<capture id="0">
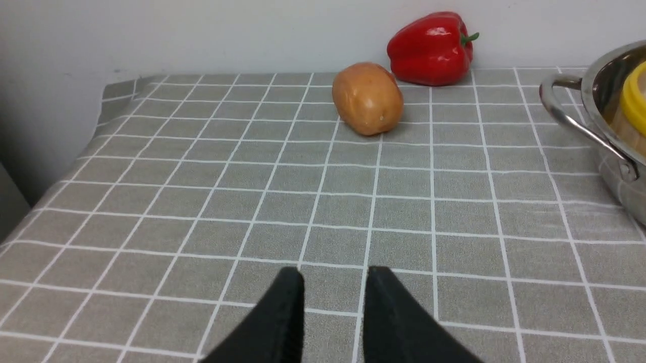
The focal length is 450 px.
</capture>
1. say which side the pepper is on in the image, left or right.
right
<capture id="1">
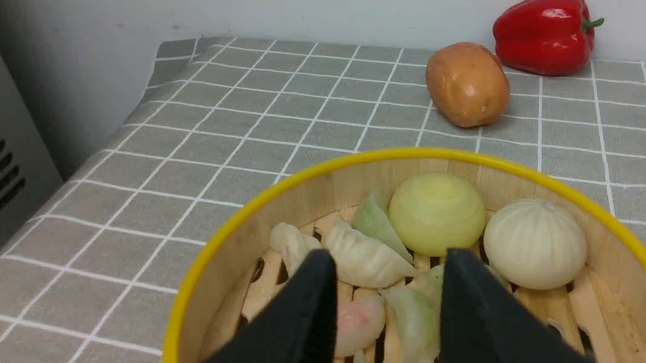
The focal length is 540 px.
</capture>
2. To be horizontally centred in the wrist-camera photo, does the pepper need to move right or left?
left
